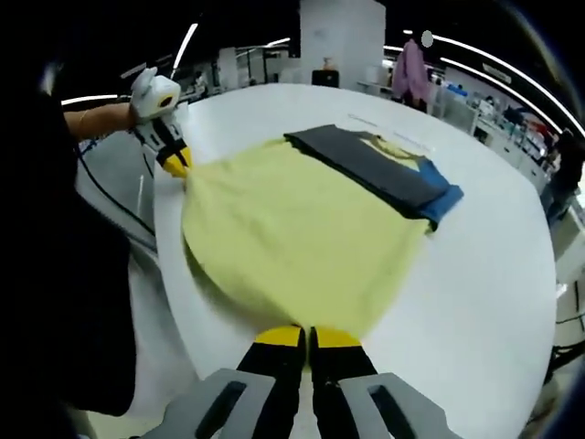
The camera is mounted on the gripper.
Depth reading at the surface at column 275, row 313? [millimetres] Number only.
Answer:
133
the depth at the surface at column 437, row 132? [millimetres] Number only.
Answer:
503
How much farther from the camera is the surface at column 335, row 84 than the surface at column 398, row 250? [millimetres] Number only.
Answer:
1938
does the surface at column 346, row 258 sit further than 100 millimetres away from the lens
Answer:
yes
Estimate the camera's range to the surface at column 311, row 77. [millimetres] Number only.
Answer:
2235
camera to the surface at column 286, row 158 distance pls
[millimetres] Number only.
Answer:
304
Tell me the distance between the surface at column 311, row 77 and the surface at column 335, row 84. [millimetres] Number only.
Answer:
445
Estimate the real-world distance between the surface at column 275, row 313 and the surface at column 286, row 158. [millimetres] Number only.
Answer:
252
